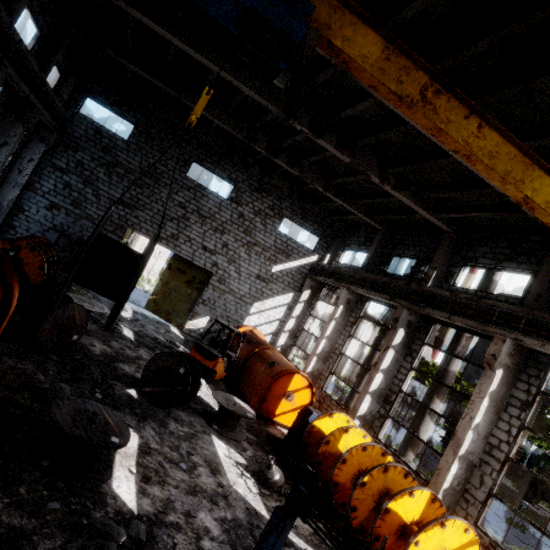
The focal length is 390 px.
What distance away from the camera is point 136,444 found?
8.65 m

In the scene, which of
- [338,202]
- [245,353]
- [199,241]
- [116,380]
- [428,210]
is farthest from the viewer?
[199,241]

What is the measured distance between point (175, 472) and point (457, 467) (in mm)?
8288

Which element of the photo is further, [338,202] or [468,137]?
[338,202]

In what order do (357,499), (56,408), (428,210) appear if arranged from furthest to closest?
(428,210) → (357,499) → (56,408)

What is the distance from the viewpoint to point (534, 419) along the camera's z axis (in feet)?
174

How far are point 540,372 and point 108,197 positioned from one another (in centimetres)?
1962

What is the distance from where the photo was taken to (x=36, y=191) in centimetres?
1890

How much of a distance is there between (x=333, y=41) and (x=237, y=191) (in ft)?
56.0

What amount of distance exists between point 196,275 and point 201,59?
13099 millimetres

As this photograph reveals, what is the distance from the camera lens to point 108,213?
4923 millimetres

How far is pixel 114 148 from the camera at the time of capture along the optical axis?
65.5 ft

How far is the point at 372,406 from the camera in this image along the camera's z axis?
1638 centimetres

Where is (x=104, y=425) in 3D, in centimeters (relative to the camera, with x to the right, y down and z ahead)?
(-317, 278, 720)

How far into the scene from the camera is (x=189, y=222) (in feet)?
71.8

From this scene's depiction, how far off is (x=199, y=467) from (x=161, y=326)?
12.6m

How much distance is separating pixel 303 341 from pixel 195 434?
115ft

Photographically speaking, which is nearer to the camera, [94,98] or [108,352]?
[108,352]

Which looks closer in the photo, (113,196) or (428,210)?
(428,210)

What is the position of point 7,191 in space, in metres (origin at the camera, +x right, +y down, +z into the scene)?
(-13.27, -4.14, 18.12)

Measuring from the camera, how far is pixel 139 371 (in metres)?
13.0

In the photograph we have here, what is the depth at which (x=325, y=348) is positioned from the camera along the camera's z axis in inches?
812

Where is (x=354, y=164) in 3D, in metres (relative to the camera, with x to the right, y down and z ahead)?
(2.96, -4.18, 14.86)
